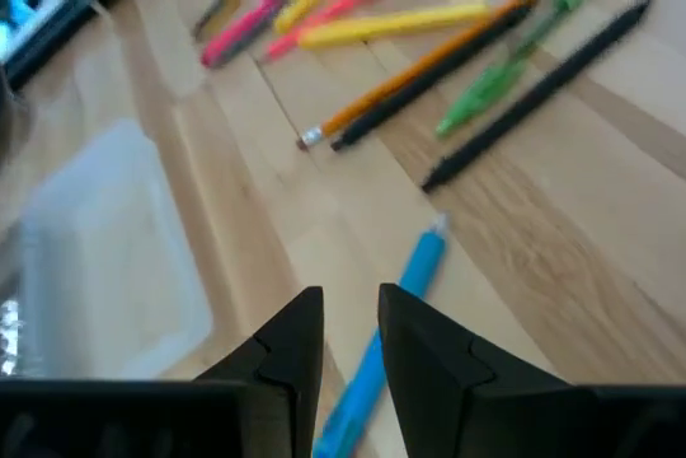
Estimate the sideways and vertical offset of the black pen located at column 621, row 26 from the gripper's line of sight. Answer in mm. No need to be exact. Right: 148 mm / up: 84 mm
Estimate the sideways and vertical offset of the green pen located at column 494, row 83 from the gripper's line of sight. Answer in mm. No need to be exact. Right: 90 mm / up: 56 mm
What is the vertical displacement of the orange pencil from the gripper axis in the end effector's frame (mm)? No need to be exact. Up: 35 mm
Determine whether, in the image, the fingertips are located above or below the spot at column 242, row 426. Above
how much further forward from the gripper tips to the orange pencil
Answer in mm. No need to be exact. 187 mm
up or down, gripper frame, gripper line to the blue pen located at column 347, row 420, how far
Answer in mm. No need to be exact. Down: 95 mm
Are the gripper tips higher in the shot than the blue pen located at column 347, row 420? Yes
